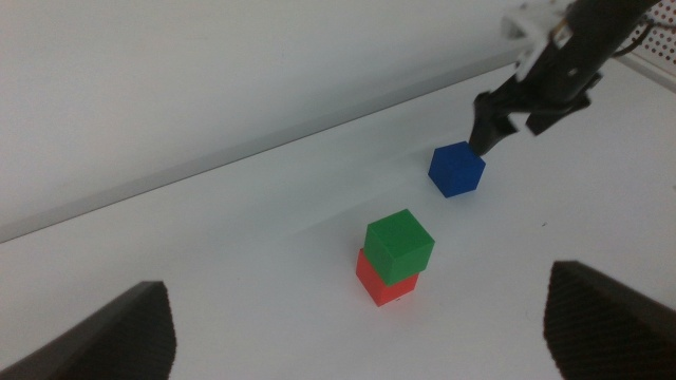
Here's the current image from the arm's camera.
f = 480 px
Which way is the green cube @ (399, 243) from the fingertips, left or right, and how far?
I'd say 57 mm to the right.
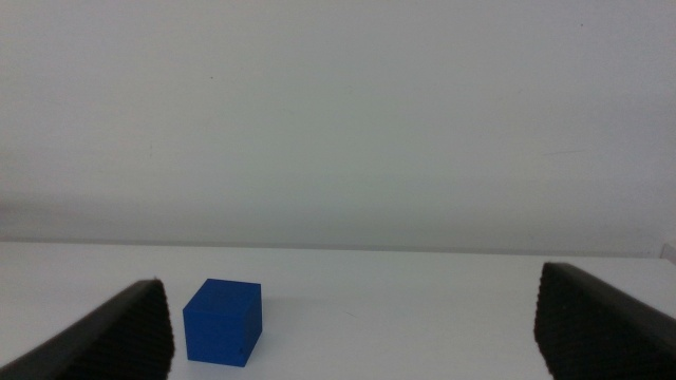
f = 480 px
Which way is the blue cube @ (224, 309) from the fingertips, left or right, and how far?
I'd say 101 mm to the left.
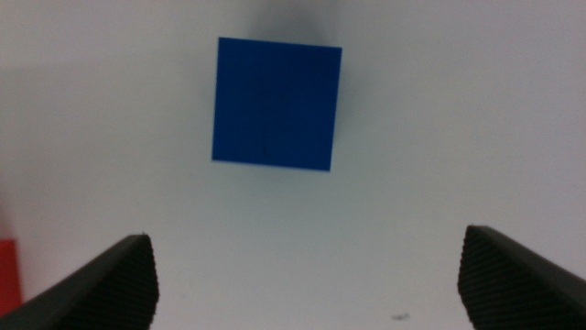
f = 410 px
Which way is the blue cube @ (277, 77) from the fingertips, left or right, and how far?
I'd say 12 mm to the left.
